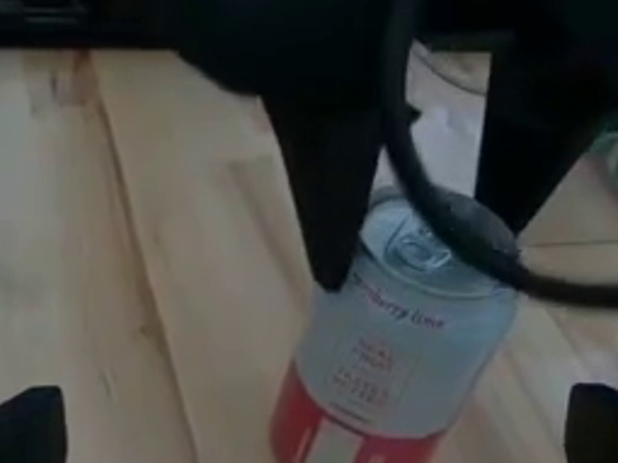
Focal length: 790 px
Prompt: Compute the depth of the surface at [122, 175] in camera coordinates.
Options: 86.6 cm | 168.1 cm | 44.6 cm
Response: 44.6 cm

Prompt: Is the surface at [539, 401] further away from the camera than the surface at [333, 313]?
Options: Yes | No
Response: Yes

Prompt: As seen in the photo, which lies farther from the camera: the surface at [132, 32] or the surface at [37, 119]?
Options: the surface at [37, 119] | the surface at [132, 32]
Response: the surface at [132, 32]

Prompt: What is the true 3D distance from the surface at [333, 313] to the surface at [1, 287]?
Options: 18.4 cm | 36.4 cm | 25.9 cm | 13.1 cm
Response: 18.4 cm

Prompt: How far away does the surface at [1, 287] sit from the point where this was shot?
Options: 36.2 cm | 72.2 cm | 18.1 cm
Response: 36.2 cm

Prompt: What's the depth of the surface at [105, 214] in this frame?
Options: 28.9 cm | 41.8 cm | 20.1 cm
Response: 41.8 cm

